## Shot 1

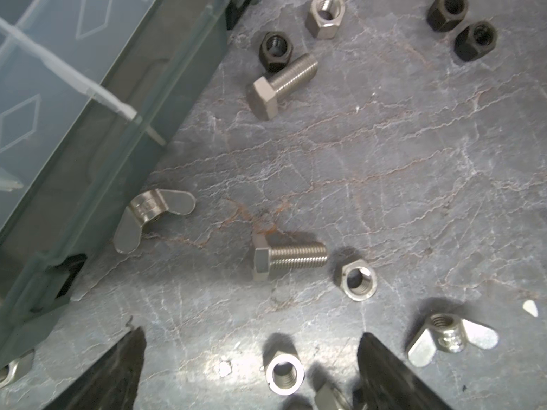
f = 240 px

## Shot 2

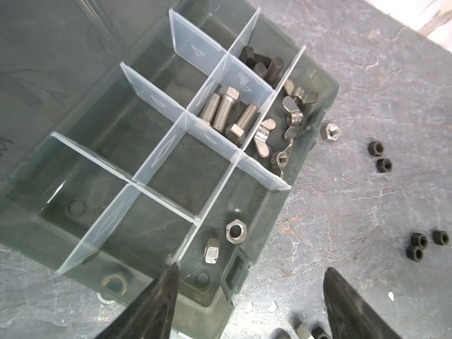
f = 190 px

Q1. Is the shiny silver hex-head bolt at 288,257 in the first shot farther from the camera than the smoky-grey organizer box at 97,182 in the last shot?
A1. no

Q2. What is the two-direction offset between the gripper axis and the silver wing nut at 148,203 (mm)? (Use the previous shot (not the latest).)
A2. left 63, up 23

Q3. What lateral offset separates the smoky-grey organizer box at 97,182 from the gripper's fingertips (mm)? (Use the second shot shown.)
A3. left 153

